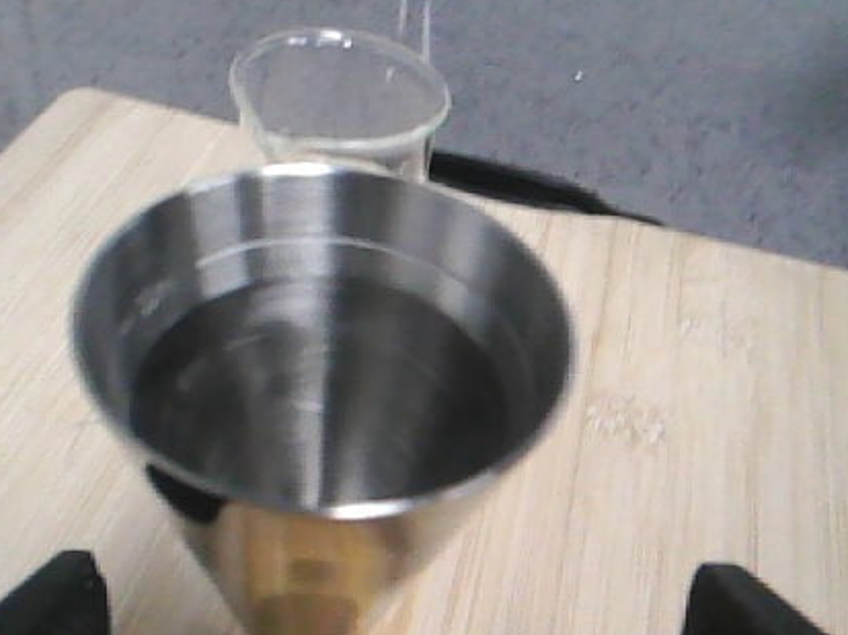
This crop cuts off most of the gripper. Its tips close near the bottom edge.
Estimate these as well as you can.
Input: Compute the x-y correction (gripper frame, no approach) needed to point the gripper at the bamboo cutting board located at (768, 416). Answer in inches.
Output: right: 3.7; down: 1.4
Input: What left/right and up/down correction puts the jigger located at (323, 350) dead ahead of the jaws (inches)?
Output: left: 0.3; up: 1.2
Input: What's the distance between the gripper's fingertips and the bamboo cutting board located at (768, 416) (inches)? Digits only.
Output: 6.5
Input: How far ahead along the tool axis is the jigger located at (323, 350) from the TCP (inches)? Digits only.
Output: 0.3
